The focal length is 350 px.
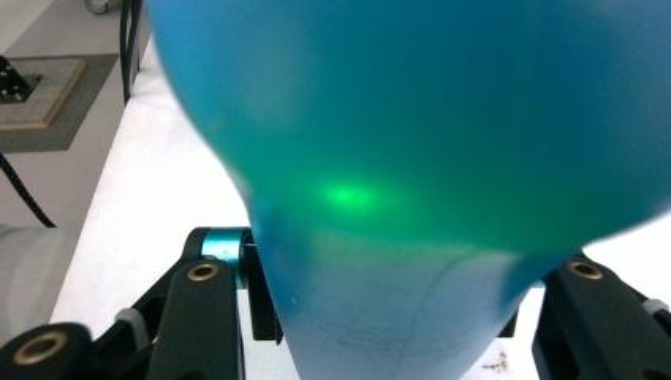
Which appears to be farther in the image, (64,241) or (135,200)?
(64,241)

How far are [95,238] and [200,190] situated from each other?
2.84 inches

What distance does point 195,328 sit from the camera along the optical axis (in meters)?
0.055

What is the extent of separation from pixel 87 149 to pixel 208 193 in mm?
1201

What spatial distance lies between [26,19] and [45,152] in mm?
1015

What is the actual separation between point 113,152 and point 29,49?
1.840 metres

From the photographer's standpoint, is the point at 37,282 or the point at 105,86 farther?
the point at 105,86

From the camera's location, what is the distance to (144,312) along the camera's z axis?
0.228 feet

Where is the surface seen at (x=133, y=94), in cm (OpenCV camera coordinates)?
(-18.8, -8.9, 32.0)

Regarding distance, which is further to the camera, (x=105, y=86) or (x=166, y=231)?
(x=105, y=86)

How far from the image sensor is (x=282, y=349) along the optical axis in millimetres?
184

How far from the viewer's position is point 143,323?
0.068 m

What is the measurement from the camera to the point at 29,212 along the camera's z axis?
3.283 ft

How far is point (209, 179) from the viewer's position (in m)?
0.258

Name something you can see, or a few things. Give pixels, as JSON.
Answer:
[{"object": "bottle", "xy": [412, 159]}]

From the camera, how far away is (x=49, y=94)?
1316 millimetres

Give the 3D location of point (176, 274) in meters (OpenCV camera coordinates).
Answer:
(-0.032, 0.017, 0.069)

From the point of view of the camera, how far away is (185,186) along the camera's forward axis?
0.253 metres
